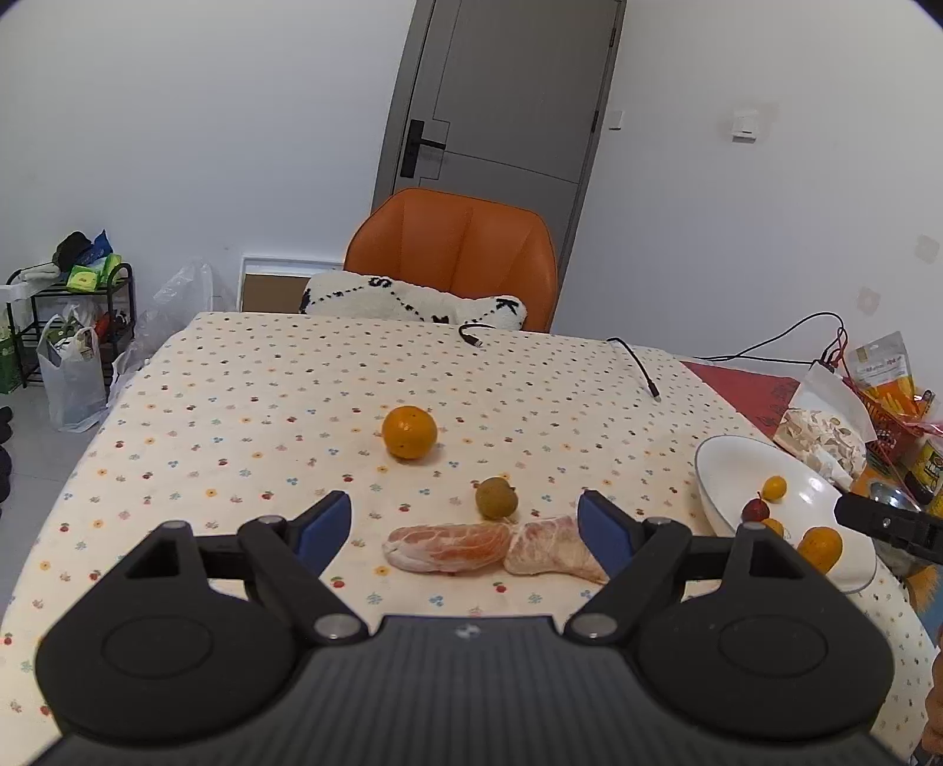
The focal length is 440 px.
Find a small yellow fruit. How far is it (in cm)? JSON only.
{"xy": [495, 498], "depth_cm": 26.8}
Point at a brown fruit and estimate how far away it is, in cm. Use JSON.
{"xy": [820, 546], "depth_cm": 23.8}
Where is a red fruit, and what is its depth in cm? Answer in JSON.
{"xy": [754, 511], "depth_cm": 29.4}
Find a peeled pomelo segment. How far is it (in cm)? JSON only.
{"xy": [447, 546], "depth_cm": 21.9}
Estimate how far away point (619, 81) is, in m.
1.427
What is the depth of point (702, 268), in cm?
113.8
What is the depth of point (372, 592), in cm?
20.8
